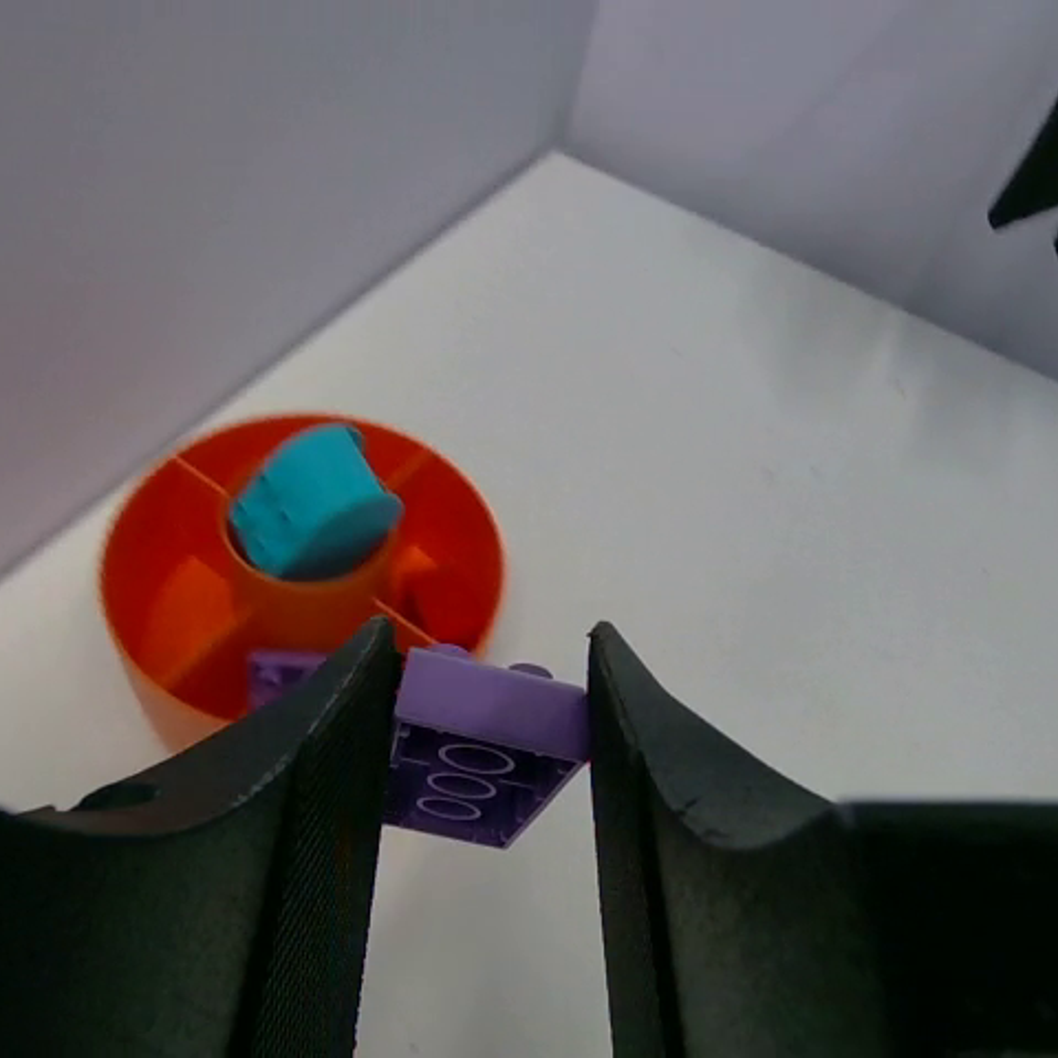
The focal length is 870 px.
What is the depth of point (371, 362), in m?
0.549
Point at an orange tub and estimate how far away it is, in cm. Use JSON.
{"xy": [155, 618], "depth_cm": 36.2}
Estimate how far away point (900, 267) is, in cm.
76.4
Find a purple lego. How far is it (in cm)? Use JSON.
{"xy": [477, 754], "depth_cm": 14.9}
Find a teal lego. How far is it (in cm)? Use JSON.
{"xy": [311, 499], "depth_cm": 28.3}
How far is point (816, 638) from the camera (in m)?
0.482
